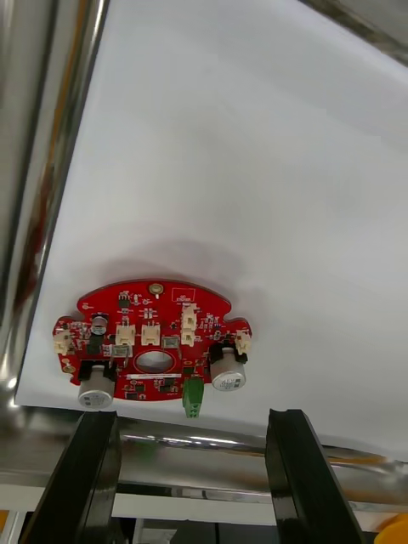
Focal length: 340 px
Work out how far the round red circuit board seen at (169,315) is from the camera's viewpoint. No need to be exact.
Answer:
Maybe 0.15 m.
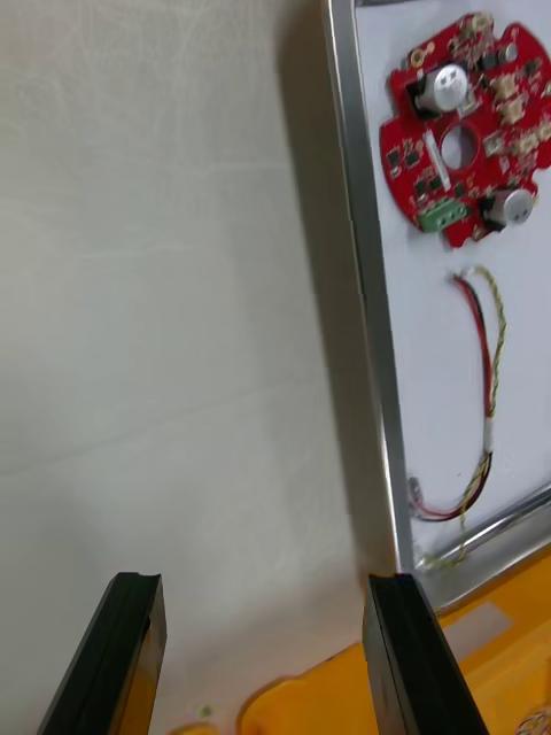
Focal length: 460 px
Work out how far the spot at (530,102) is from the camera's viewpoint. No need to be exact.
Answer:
Maybe 0.20 m.
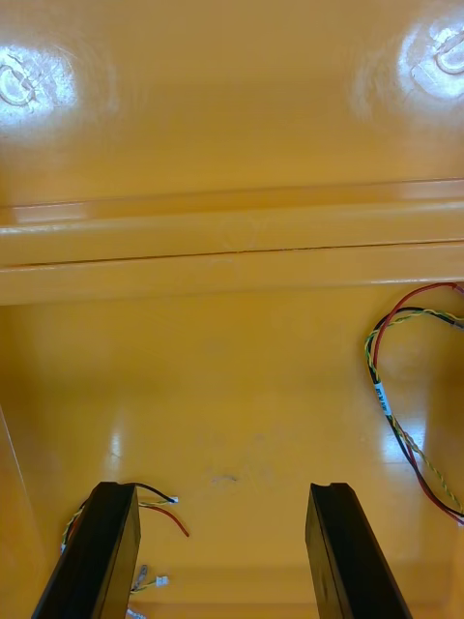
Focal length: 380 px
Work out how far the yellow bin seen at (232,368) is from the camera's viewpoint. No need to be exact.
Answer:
Maybe 0.23 m.
